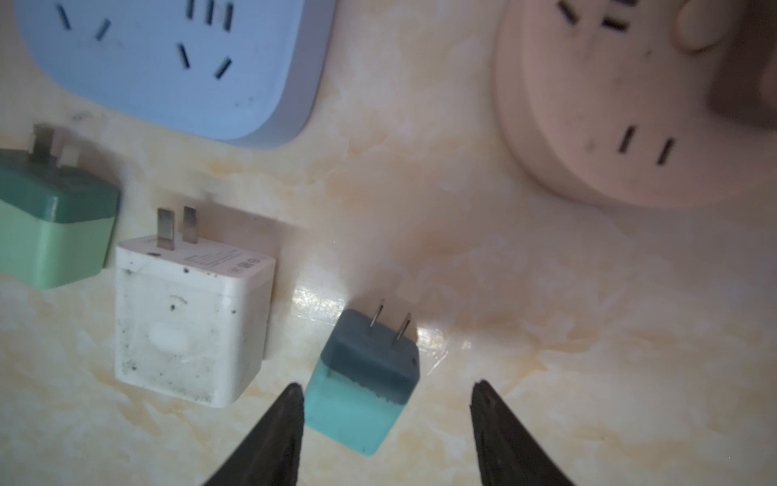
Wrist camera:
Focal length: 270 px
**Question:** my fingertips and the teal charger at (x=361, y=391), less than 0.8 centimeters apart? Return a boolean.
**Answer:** false

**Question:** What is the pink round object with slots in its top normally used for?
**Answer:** Supplying power to plugged-in devices

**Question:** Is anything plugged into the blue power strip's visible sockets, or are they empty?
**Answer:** They are empty

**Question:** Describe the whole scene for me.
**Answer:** Several plug-in adapters and two socket units, one blue and one pink, sit on a pale, marbled surface. The adapters are white, green and teal, with their metal prongs showing. Two dark gripper fingers reach in from the bottom edge.

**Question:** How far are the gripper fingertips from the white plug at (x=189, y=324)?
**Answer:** 8.0 centimeters

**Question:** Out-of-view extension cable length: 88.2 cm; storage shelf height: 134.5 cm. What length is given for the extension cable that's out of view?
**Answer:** The extension cable's length is given as 88.2 cm.

